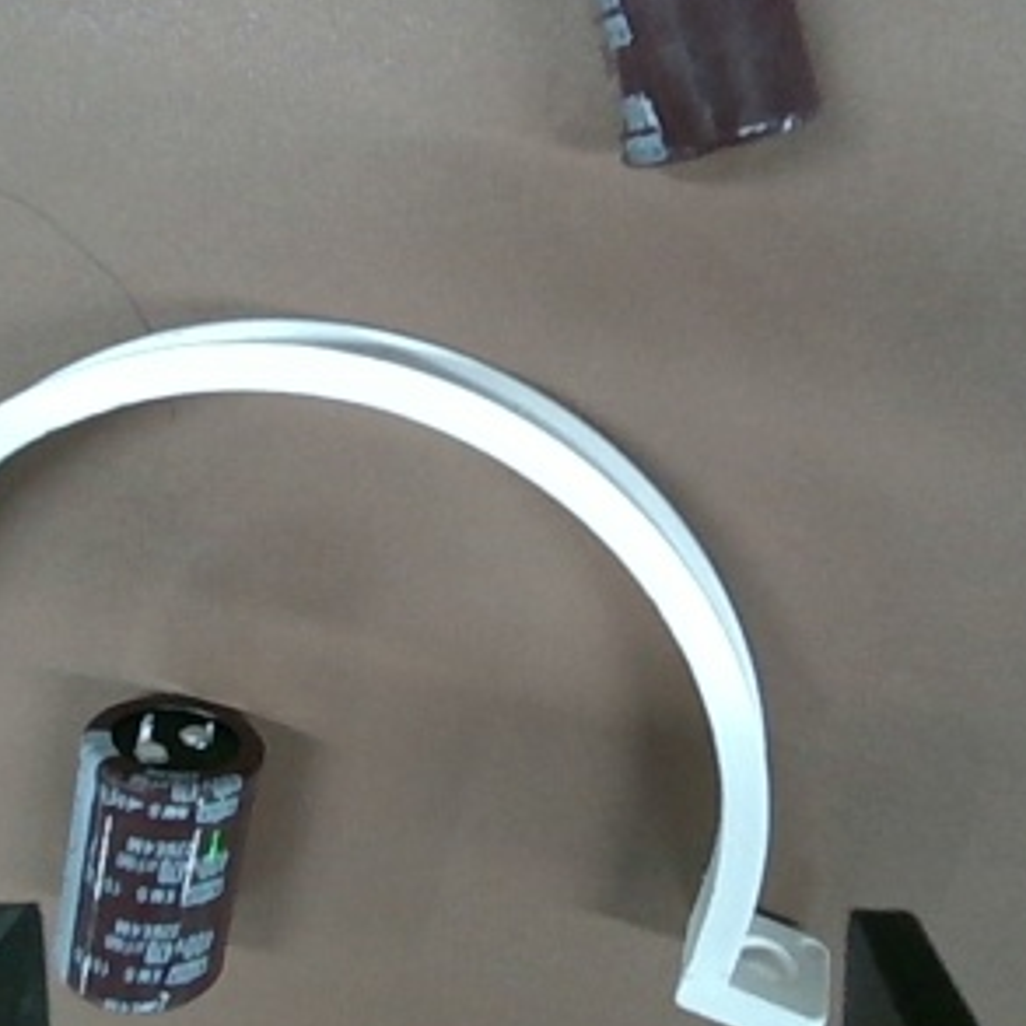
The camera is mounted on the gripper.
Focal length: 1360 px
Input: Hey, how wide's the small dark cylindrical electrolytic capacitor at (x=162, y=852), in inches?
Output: Just about 1.1 inches.
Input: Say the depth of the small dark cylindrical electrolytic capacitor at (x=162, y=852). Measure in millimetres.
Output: Approximately 221 millimetres.
